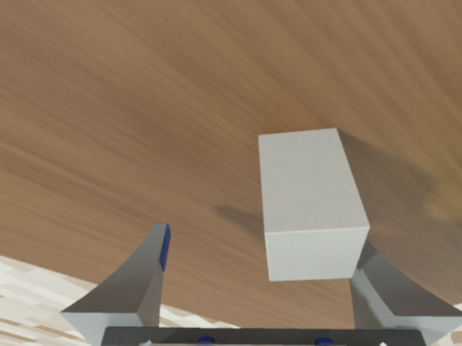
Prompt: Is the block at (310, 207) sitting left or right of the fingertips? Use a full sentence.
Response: The side of the gripper that the block at (310, 207) is on is the right.

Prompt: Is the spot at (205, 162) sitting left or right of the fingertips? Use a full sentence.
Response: The side of the gripper that the spot at (205, 162) is on is the left.

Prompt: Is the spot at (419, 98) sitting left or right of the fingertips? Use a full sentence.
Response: The side of the gripper that the spot at (419, 98) is on is the right.

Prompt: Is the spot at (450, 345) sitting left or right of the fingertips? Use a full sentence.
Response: The side of the gripper that the spot at (450, 345) is on is the right.

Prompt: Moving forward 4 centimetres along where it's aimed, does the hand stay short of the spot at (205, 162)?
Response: no

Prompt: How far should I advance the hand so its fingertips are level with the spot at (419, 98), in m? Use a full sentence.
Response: Along where the gripper points, the separation between its tips and the spot at (419, 98) is 0.018 metres.

